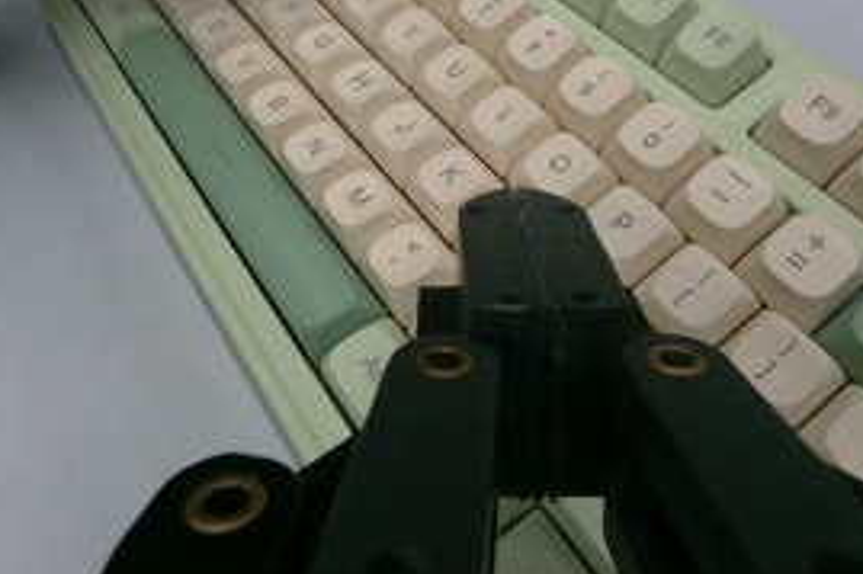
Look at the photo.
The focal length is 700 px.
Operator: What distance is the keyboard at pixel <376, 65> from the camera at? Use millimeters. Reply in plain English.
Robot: The camera sees the keyboard at pixel <376, 65> at a depth of 175 mm.
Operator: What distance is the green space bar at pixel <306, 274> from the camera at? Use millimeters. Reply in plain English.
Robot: The camera sees the green space bar at pixel <306, 274> at a depth of 147 mm.
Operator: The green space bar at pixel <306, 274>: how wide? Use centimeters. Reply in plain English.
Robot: The real-world width of the green space bar at pixel <306, 274> is close to 2 cm.
